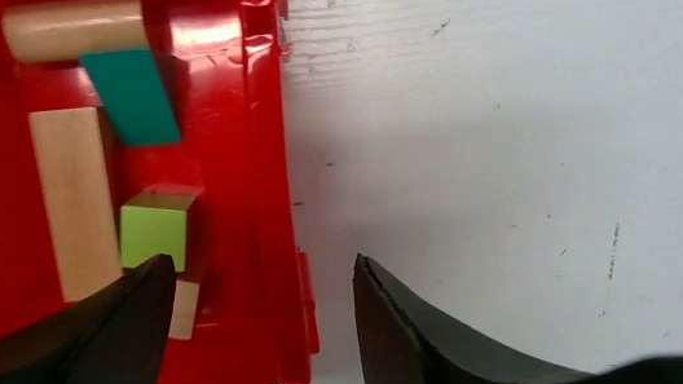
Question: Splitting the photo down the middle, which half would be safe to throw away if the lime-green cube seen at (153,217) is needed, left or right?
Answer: Right.

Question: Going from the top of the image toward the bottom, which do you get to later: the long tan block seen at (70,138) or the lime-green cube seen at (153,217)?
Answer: The lime-green cube.

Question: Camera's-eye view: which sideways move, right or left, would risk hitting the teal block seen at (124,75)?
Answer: Left.

